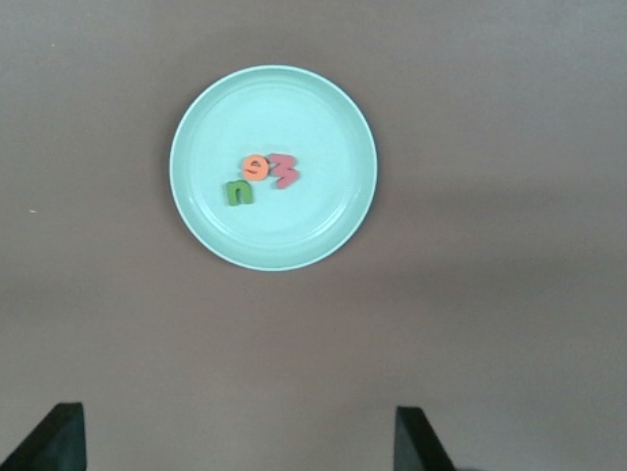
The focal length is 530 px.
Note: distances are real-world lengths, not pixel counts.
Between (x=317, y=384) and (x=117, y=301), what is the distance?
0.241 m

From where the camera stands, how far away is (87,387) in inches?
22.69

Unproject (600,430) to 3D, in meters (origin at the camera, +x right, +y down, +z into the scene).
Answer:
(0.347, 0.236, 0.659)

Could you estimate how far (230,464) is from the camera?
62.4cm

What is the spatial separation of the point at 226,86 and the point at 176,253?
180 millimetres

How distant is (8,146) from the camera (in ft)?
1.612

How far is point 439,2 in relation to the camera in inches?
19.51

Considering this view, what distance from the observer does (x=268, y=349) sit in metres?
0.583

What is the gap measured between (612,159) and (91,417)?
24.85 inches

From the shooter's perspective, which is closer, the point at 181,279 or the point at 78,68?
the point at 78,68

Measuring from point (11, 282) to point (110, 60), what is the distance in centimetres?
25.4

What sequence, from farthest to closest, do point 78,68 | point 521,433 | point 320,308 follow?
1. point 521,433
2. point 320,308
3. point 78,68

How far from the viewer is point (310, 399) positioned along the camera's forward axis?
0.608 meters

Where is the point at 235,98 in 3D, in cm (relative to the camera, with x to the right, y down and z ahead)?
(-7.4, -13.0, 49.4)

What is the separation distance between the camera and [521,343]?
613 mm

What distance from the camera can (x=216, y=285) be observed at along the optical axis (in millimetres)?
555

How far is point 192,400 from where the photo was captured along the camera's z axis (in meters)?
0.594

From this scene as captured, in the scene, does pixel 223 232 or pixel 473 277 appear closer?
pixel 223 232

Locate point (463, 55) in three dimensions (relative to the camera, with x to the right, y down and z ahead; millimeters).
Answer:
(143, -174, 512)

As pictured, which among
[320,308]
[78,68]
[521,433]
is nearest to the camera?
[78,68]

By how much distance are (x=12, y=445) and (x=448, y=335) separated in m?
0.516

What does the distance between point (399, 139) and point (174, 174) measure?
0.223 meters

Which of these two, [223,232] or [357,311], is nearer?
[223,232]
